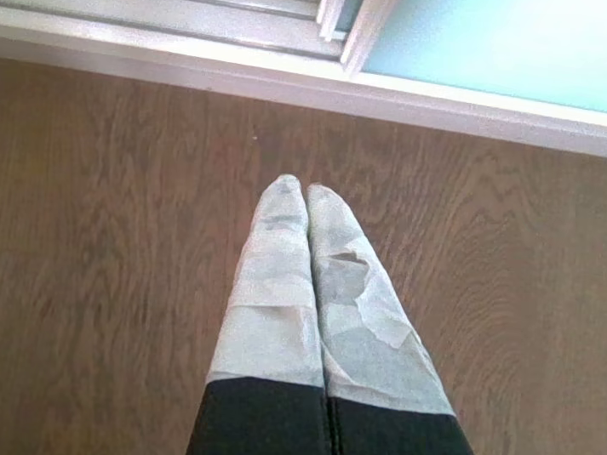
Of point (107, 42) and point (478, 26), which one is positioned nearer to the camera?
point (478, 26)

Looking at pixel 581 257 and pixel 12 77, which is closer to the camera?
pixel 12 77

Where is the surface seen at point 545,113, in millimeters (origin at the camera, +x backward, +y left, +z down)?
(-601, -254, -121)

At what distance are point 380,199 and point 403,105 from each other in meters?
0.110

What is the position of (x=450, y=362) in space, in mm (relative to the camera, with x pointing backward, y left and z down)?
(-639, -166, 154)

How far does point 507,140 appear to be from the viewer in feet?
2.229

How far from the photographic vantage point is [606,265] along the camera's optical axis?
0.682 metres

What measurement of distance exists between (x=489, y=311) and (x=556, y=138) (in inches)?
8.51

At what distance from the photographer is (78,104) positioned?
61.2cm

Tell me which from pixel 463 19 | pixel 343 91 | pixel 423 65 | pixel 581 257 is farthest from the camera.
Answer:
pixel 581 257

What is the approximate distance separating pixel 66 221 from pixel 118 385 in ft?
0.631

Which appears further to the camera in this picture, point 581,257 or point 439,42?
point 581,257

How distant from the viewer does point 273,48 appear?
1.910 ft

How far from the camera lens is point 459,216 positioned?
66.2 centimetres

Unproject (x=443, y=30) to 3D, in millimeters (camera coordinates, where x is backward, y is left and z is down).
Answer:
(-475, -118, -168)

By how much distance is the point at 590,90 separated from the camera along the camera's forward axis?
55.2cm

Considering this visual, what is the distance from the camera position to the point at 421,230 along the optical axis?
65.3 centimetres

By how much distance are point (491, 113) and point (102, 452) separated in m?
0.557

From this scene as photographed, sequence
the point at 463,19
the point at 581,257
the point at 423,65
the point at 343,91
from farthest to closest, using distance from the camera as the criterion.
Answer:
the point at 581,257, the point at 343,91, the point at 423,65, the point at 463,19

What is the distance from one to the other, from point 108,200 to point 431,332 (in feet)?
1.308

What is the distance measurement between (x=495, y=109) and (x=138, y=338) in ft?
1.512

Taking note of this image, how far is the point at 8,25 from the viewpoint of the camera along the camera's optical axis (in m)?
0.543

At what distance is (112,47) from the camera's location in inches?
22.23
